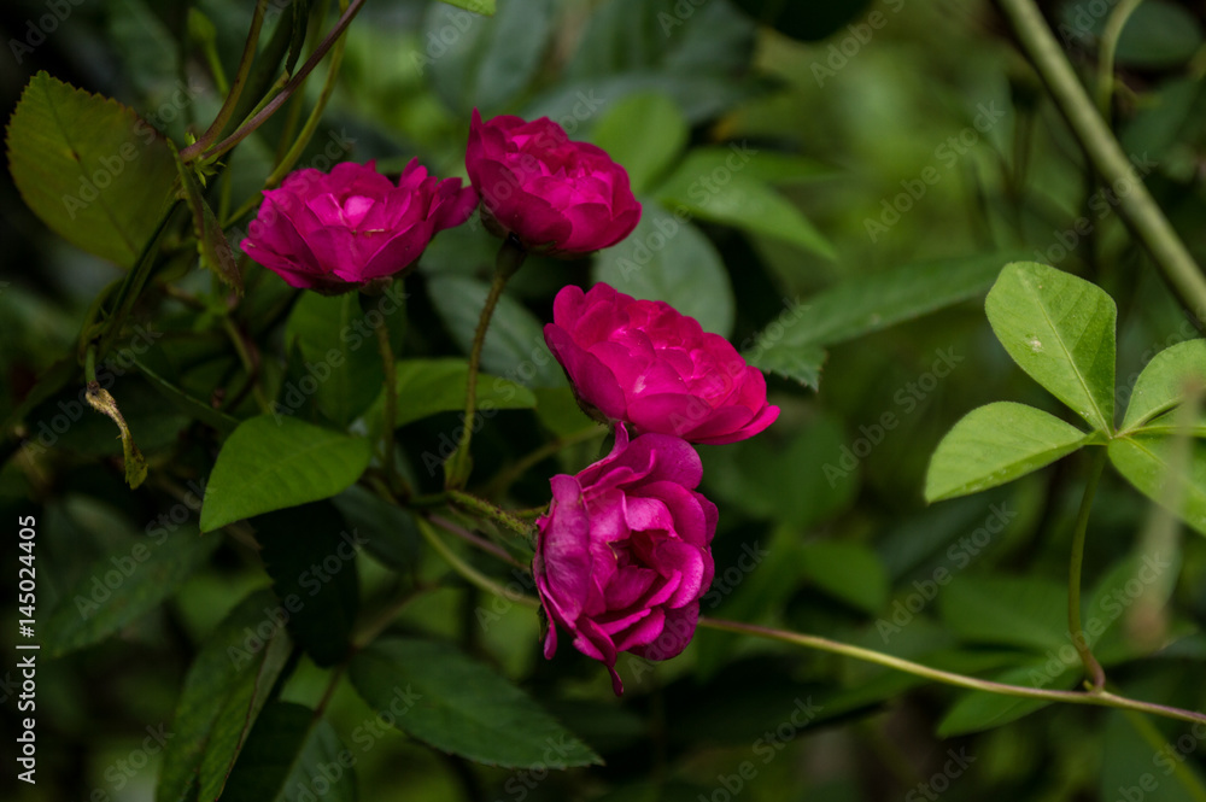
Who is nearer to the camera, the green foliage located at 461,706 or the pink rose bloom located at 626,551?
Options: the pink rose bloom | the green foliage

the pink rose bloom

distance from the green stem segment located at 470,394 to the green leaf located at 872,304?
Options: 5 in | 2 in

5 in

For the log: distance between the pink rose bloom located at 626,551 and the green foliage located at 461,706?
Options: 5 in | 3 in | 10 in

3 in

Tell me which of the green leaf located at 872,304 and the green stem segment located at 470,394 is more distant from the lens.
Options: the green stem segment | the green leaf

the green leaf

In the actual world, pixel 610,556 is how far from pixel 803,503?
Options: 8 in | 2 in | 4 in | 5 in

8 in

